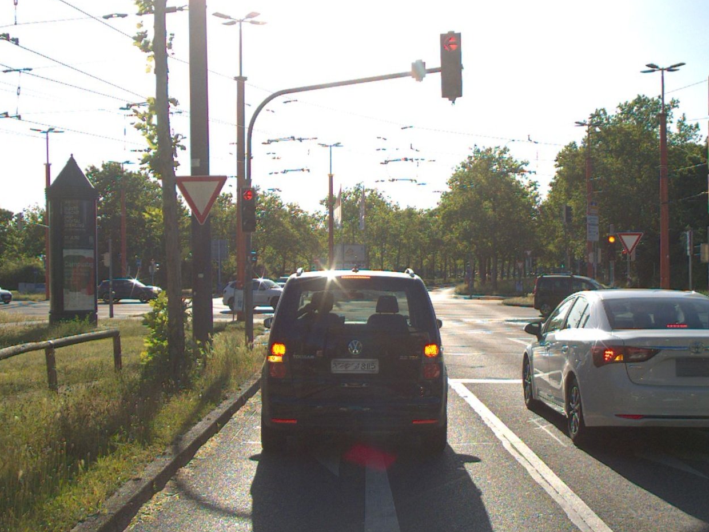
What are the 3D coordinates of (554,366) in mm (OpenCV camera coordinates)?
(2215, 1058, 10161)

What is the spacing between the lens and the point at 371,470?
7.57m

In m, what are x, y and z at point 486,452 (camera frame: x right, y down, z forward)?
(1.22, 1.64, 8.49)

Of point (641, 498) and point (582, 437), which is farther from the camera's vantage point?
point (582, 437)

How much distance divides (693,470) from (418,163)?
96.7ft

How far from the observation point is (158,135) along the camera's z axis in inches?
484

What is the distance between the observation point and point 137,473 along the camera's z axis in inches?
264

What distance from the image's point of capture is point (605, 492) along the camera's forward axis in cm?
687

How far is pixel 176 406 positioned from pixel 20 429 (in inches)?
90.3

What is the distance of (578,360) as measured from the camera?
354 inches

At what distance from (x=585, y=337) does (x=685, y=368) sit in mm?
1089

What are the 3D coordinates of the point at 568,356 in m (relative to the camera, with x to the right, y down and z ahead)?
(2.20, 0.88, 9.43)

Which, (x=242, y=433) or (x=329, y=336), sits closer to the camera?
(x=329, y=336)

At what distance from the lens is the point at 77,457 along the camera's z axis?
702 cm

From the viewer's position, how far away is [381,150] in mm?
37478

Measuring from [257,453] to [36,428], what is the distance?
1884 millimetres

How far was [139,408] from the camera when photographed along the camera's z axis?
9589 mm

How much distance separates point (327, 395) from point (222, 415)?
2267mm

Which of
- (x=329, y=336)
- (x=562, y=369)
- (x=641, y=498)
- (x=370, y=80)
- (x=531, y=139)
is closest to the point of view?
(x=641, y=498)

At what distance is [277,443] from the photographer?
829 cm

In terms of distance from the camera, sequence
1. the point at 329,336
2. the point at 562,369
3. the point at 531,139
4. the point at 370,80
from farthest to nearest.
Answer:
the point at 531,139, the point at 370,80, the point at 562,369, the point at 329,336

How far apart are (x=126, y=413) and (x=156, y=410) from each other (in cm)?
46

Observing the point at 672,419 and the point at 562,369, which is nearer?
the point at 672,419
